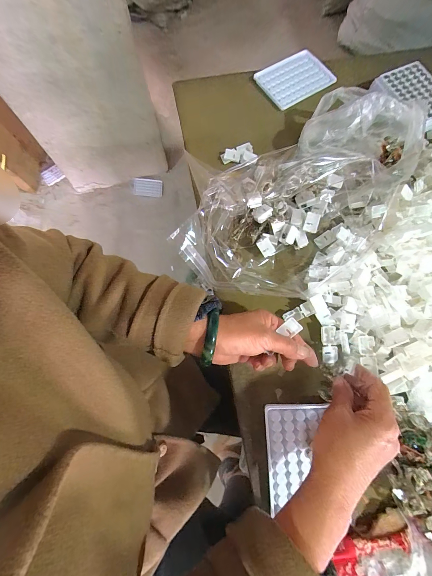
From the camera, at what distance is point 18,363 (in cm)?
17.9

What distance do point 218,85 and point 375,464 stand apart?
0.609 meters

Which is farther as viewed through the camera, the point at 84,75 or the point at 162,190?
the point at 162,190

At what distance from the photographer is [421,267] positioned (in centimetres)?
33.6

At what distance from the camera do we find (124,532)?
0.225 metres

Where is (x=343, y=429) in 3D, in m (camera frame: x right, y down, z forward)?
(0.124, 0.138, 0.252)

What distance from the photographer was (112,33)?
2.139 feet

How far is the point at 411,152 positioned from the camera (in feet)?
1.194

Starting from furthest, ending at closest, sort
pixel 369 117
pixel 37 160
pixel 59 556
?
pixel 37 160 → pixel 369 117 → pixel 59 556

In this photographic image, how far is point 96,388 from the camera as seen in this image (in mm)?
211

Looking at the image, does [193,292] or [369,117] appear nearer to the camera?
[193,292]

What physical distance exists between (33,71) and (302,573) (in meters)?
1.087

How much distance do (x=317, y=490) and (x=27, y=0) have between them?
984 millimetres

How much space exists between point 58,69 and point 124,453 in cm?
94.4

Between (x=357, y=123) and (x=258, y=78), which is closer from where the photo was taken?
(x=357, y=123)

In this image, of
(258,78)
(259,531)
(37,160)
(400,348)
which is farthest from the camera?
(37,160)

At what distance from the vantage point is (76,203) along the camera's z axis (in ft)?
3.816

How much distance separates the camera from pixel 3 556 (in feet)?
0.375

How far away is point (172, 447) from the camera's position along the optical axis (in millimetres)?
353

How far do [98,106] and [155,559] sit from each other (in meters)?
1.080

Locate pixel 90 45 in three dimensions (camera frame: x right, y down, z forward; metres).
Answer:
(-0.322, -0.624, 0.667)

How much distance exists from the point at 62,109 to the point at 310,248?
2.929 feet

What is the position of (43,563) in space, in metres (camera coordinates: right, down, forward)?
(-0.103, 0.164, 0.154)
